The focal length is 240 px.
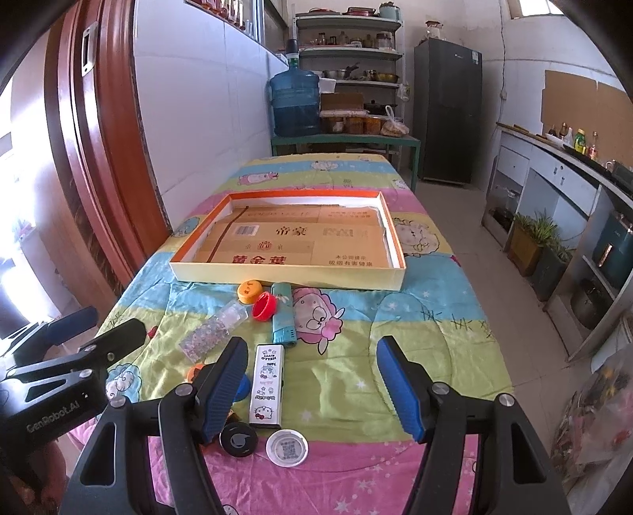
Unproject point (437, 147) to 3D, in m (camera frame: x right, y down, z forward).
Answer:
(1.133, -1.174, 1.780)

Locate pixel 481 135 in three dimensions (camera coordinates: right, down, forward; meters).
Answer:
(1.644, -1.382, 1.646)

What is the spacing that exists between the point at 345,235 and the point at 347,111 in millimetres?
1130

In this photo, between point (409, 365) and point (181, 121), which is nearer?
point (409, 365)

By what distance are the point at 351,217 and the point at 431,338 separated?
0.819 ft

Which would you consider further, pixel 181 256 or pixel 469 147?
pixel 469 147

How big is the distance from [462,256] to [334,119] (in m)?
1.018

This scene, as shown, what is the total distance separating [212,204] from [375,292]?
1.356 ft

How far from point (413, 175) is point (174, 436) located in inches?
57.67

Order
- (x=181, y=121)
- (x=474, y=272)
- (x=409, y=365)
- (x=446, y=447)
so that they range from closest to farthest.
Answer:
(x=446, y=447), (x=409, y=365), (x=181, y=121), (x=474, y=272)

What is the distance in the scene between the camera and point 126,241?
34.4cm

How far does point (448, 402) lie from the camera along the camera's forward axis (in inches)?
2.54

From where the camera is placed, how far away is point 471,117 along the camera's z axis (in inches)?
59.55

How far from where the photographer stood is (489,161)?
1653mm

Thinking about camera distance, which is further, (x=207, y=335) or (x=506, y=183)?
(x=506, y=183)

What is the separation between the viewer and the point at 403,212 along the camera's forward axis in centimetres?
42.2

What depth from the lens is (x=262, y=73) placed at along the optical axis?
0.862 metres

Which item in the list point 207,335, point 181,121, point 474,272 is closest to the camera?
point 207,335

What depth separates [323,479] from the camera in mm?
129

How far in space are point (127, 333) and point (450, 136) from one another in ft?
8.072

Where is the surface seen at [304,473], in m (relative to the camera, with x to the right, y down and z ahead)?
(-0.006, 0.143, 0.133)

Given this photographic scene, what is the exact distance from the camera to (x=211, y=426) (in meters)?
0.064

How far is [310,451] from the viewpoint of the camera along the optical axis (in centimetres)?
14.8
